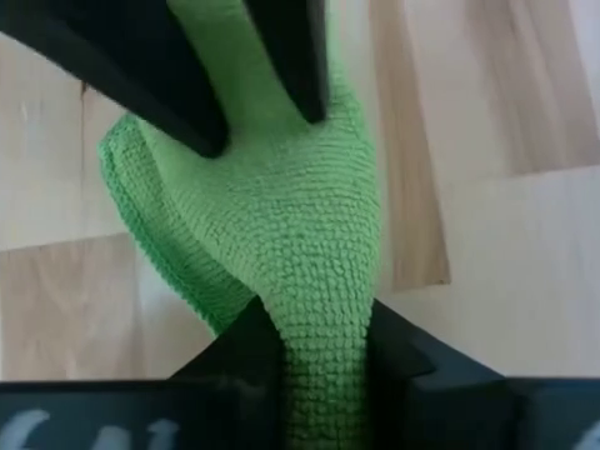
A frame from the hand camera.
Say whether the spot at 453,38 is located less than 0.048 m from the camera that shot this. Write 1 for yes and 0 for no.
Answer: 0
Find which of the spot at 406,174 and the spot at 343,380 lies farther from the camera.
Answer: spot at 406,174
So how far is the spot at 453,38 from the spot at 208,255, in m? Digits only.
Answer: 0.087
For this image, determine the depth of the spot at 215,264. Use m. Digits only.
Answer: 0.102
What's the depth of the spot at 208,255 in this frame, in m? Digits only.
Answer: 0.103
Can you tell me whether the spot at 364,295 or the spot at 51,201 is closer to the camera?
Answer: spot at 364,295
